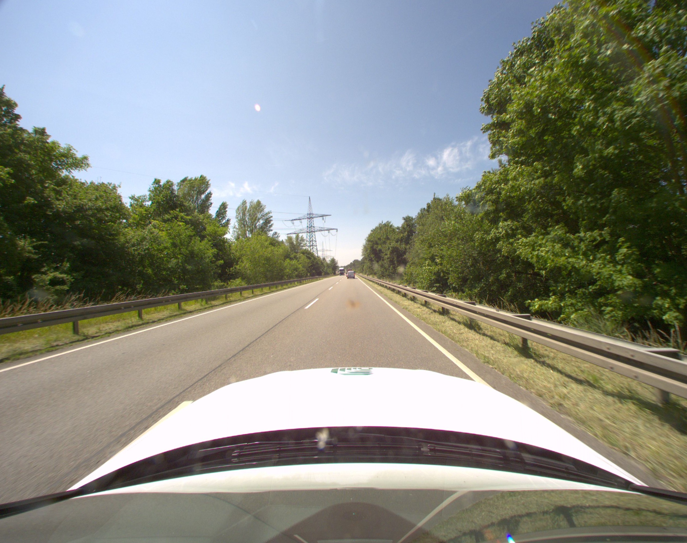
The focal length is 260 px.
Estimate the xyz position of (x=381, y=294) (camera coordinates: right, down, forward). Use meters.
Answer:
(2.19, 1.59, 16.93)

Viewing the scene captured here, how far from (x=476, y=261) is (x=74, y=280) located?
57.4 feet

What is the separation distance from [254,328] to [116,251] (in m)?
11.4

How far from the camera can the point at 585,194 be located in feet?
21.5

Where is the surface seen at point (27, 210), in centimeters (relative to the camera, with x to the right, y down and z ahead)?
(-1299, -235, 1040)

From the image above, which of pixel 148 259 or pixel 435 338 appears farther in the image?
pixel 148 259

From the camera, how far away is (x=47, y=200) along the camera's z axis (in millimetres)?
11394

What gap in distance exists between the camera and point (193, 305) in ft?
43.1

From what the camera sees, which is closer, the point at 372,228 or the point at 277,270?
the point at 277,270

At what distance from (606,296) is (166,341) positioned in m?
11.1

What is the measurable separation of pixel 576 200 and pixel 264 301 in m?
13.4

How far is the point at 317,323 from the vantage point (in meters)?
7.68

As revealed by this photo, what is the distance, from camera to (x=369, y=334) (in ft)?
20.4

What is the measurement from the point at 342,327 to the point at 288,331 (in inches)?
57.4

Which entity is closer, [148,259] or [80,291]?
[80,291]

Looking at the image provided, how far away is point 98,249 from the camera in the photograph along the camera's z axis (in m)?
13.2

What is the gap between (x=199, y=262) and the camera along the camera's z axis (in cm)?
1688

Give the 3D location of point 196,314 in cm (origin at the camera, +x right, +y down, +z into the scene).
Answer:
(-591, 169, 997)

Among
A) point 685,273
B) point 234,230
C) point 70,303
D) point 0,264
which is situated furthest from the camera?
point 234,230

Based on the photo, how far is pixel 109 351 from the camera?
17.0 ft

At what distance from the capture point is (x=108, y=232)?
12701 mm

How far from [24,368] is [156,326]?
132 inches

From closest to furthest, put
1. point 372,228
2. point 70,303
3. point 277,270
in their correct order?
1. point 70,303
2. point 277,270
3. point 372,228
